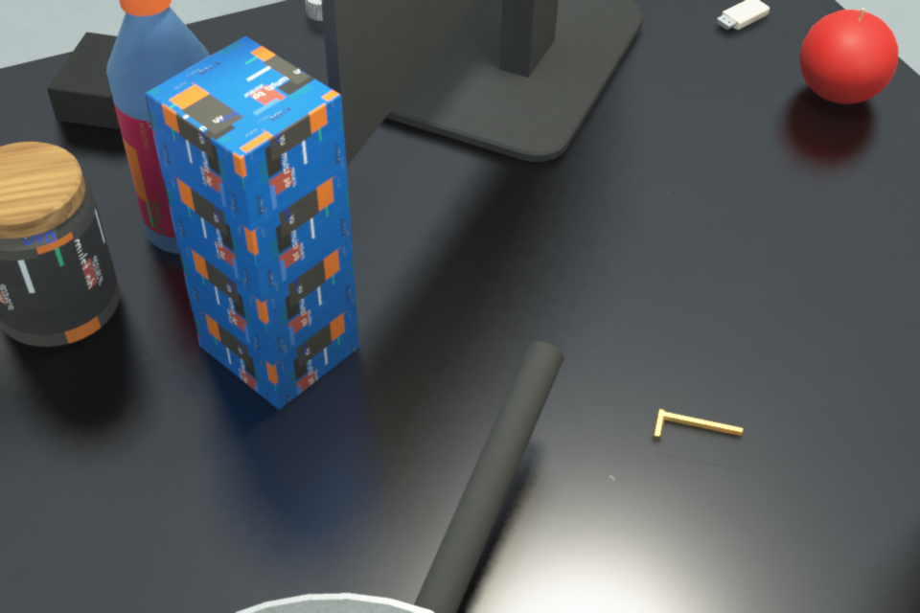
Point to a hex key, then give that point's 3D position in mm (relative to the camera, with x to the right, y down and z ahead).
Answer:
(691,422), at (140, 71, 750)

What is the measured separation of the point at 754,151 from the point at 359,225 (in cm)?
30.2

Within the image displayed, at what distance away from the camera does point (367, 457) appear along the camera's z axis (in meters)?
0.73

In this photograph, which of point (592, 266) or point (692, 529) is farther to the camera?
point (592, 266)

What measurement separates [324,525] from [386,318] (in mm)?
160

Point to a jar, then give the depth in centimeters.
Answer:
(51,249), 72.4 centimeters

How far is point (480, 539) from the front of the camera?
2.104ft

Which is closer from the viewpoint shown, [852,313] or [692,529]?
[692,529]

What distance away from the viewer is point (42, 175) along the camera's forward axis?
0.73 m

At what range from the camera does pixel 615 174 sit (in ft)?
2.97

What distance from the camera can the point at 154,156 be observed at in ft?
2.56

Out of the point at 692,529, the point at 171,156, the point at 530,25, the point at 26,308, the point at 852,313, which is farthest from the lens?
the point at 530,25

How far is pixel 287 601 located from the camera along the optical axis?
620 mm

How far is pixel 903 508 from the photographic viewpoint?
2.348 feet

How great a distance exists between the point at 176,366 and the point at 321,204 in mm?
172

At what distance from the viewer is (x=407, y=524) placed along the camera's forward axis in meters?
0.70

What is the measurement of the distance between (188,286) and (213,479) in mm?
117

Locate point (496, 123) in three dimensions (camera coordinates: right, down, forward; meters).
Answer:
(0.028, -0.137, 0.927)

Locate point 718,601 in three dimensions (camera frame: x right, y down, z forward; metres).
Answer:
(0.141, 0.160, 0.674)
